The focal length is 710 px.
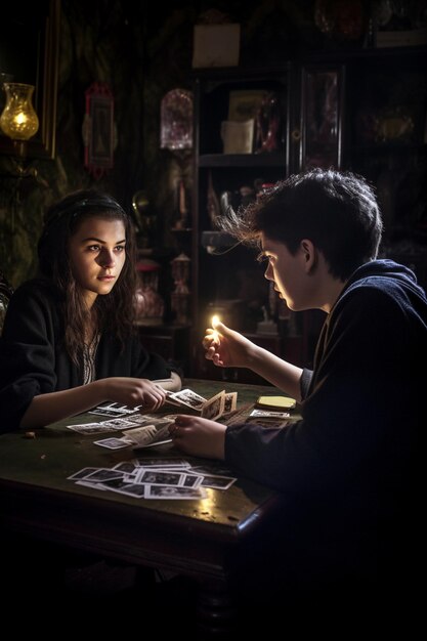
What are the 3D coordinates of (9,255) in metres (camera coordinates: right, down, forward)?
(-1.25, -0.40, 4.34)

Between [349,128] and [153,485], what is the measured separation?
369 cm

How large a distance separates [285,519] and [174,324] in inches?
143

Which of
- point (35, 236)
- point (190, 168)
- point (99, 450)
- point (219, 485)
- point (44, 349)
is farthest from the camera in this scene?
point (190, 168)

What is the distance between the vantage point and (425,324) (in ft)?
5.19

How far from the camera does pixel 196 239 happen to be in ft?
16.7

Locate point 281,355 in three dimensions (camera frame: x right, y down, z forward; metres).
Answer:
(0.46, 0.24, 4.79)

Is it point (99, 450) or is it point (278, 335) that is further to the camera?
point (278, 335)

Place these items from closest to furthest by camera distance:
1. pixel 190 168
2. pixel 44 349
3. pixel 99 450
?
pixel 99 450 → pixel 44 349 → pixel 190 168

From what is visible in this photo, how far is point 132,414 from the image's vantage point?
7.61 ft

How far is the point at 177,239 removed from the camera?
5617 millimetres

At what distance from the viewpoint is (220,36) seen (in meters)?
4.98

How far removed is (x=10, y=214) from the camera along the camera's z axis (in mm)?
4320

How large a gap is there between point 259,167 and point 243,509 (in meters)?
4.10

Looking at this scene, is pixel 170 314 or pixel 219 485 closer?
pixel 219 485

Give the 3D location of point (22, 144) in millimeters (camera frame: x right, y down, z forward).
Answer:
(-1108, -1016, 4102)

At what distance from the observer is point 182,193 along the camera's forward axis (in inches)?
215

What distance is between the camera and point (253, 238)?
214cm

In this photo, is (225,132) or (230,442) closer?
(230,442)

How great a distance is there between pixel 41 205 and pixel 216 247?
1.24 meters

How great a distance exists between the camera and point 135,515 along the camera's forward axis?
1.44 m

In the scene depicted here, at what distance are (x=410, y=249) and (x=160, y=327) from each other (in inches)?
70.7

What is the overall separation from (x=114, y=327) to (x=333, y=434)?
56.4 inches
